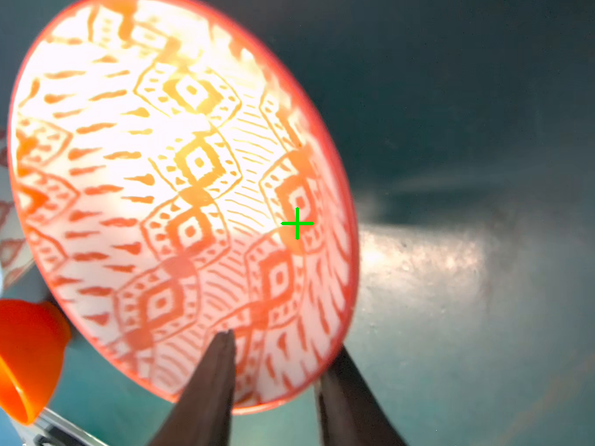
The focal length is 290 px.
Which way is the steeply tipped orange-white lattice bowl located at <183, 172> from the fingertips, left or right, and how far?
1.4 inches left, roughly.
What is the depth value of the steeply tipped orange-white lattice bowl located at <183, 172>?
The steeply tipped orange-white lattice bowl located at <183, 172> sits about 4.5 inches away.
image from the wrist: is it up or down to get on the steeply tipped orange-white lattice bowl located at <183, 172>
Up, in its own frame.
